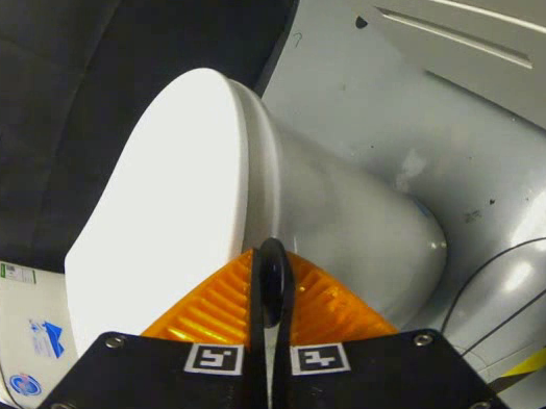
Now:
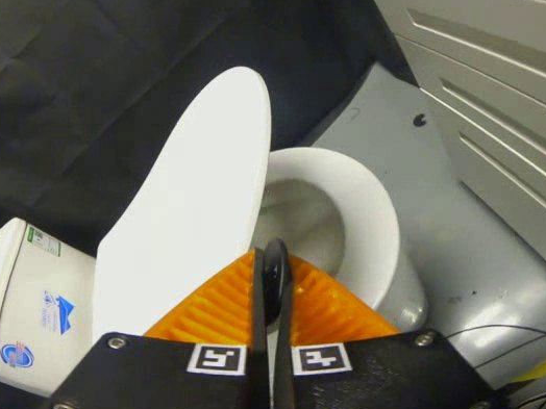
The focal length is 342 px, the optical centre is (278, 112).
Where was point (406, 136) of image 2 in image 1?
[354, 42]
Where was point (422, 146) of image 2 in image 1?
[371, 46]
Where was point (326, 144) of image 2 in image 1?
[278, 78]
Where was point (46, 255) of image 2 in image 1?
[22, 286]
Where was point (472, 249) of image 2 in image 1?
[469, 144]
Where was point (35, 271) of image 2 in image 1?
[16, 303]
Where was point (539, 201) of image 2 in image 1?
[512, 59]
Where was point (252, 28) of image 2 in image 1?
out of view
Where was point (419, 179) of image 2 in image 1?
[382, 85]
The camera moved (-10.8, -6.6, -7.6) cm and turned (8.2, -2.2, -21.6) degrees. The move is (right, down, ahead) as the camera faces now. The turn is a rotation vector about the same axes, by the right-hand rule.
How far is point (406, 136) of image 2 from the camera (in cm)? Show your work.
In image 1: (354, 42)
Lens distortion: too large to triangulate
Depth by eye ~ 94.2 cm
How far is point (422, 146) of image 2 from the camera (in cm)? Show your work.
In image 1: (371, 46)
Lens distortion: too large to triangulate
Depth by eye ~ 87.9 cm
